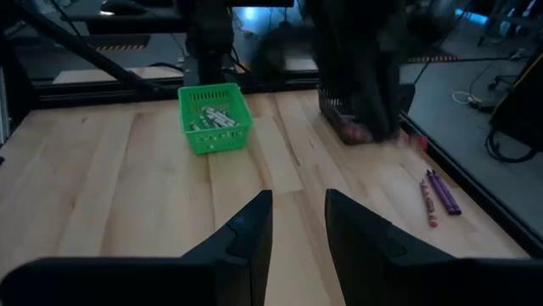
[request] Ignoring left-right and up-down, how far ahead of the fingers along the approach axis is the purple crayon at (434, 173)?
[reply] About 31.9 centimetres
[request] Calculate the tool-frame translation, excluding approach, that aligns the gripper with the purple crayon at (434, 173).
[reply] Right by 25.6 centimetres and down by 13.4 centimetres
